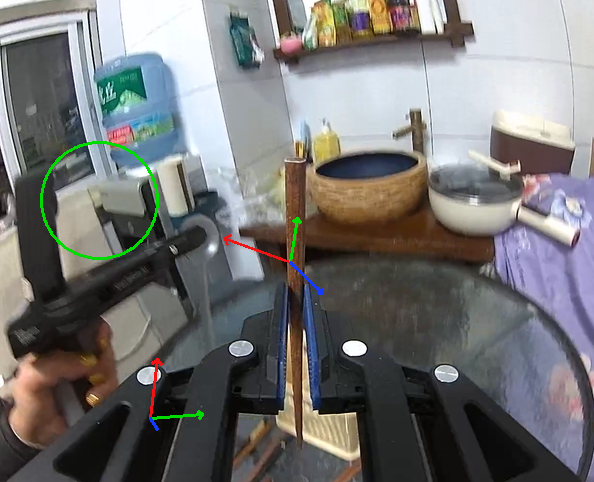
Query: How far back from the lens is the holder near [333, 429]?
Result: 27.7 cm
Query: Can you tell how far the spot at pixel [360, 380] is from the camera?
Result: 7.2 cm
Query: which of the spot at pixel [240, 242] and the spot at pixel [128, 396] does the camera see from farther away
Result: the spot at pixel [240, 242]
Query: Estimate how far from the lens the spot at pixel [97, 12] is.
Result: 75.1 cm
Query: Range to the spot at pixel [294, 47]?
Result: 95.1 cm
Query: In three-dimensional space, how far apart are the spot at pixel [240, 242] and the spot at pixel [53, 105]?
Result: 98.3 cm
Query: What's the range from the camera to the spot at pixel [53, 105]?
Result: 81.2 cm
